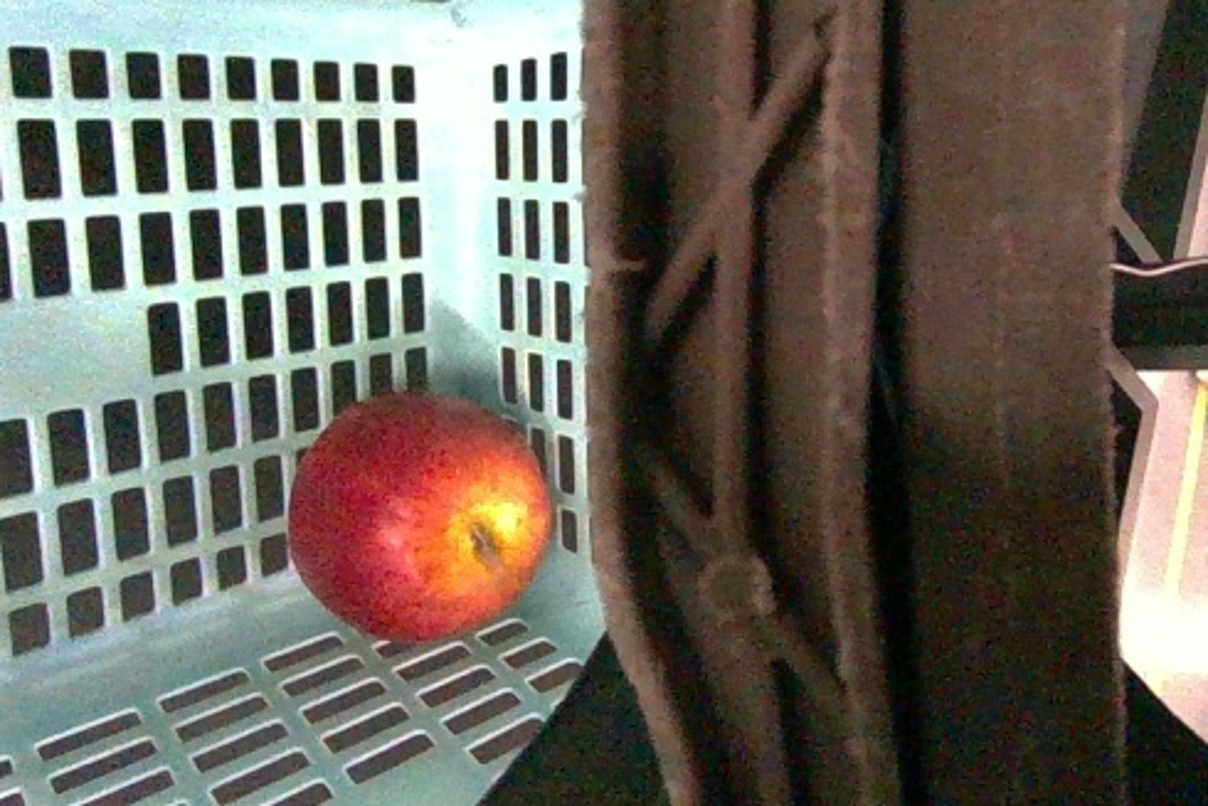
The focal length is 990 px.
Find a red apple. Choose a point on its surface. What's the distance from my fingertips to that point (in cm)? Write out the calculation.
Where the fingertips would meet: pixel (819, 489), depth ≈ 10.2 cm
Red apple: pixel (420, 499), depth ≈ 27.6 cm
Forward = object depth - fingertip depth = 27.6 - 10.2 = 17.4 cm
Right of the fingertips ≈ -9.7 cm
Down from the fingertips ≈ 4.0 cm
Distance = sqrt(forward^2 + right^2 + down^2) = sqrt(17.4^2 + (-9.7)^2 + 4.0^2) = 20.3 cm
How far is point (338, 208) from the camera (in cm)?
31.5
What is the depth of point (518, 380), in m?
0.327
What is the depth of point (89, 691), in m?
0.271
